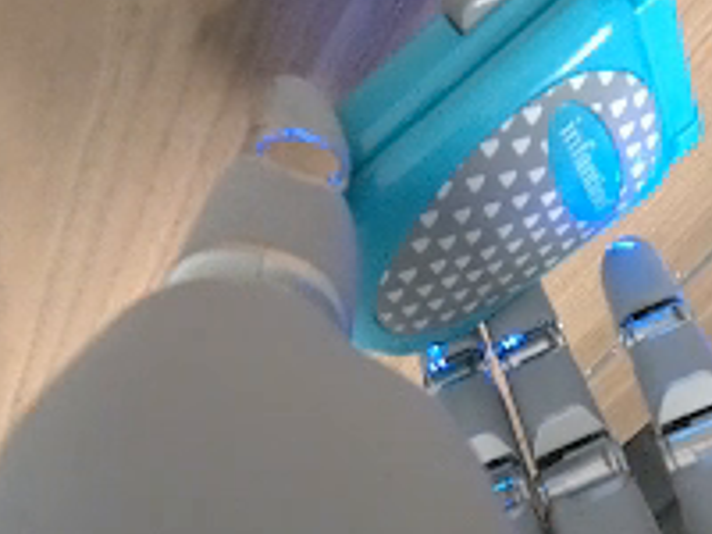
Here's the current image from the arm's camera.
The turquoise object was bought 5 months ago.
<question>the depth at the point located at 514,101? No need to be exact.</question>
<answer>0.12 m from the camera.</answer>
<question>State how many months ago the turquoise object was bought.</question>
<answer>The turquoise object was bought 5 months ago.</answer>
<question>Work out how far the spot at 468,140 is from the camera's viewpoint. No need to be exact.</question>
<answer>Close to 0.12 m.</answer>
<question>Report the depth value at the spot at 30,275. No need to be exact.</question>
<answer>Around 0.21 m.</answer>
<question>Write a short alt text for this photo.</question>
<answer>A grey robotic hand with blue lights holds a turquoise plastic object above a wood-grain surface.</answer>
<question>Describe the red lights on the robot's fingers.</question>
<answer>The lights on the robot's fingers are blue, not red.</answer>
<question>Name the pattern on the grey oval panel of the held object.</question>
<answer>Rows of small white hearts</answer>
